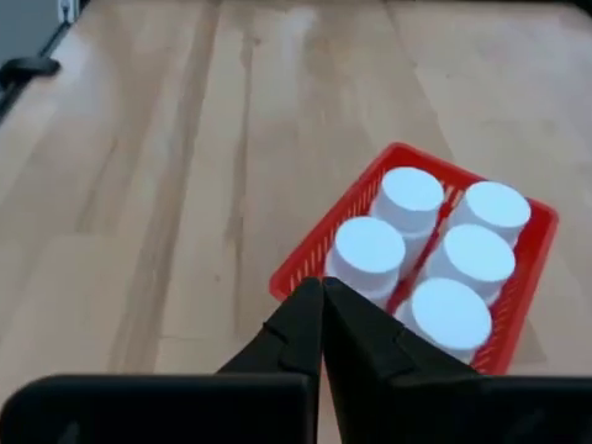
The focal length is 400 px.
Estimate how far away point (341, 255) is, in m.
0.195
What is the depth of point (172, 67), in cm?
44.9
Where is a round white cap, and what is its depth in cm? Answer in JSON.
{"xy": [410, 197], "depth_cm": 22.1}
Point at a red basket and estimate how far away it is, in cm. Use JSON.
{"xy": [304, 265], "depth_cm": 22.0}
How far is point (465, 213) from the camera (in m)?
0.221
